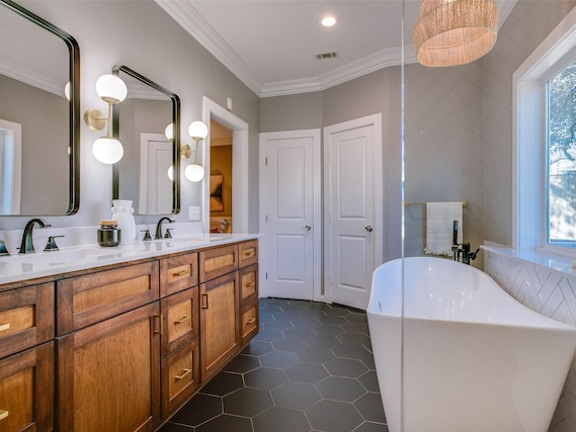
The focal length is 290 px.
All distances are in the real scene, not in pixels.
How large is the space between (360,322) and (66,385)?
7.29ft

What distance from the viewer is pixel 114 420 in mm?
1117

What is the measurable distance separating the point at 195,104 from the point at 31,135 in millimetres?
1273

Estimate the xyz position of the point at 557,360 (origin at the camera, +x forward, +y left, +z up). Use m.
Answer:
(0.95, -0.93, -0.50)

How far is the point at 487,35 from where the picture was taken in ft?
4.95

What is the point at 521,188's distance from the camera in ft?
5.74

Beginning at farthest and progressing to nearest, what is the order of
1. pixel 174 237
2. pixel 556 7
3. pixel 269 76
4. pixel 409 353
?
pixel 269 76 → pixel 174 237 → pixel 556 7 → pixel 409 353

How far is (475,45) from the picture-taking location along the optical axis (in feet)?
5.23

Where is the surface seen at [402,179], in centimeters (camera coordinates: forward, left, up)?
(246, -100, 32)

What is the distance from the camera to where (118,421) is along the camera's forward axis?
113 centimetres

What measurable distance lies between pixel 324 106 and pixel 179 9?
67.9 inches

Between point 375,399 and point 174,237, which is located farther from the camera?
point 174,237

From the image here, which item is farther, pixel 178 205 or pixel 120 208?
pixel 178 205

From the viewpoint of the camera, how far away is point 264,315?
2.95 metres

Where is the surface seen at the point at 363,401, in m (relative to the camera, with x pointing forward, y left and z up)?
(1.58, -0.42, -1.03)

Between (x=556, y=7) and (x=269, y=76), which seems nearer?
(x=556, y=7)

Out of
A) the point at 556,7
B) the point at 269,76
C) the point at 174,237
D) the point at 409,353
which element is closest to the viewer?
the point at 409,353

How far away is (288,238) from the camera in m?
3.51

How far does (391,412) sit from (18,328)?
1283 millimetres

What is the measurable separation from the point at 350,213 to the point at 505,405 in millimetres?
2147

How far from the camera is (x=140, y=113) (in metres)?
1.87

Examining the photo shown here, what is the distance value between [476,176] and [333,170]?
140 centimetres

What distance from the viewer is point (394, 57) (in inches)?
102
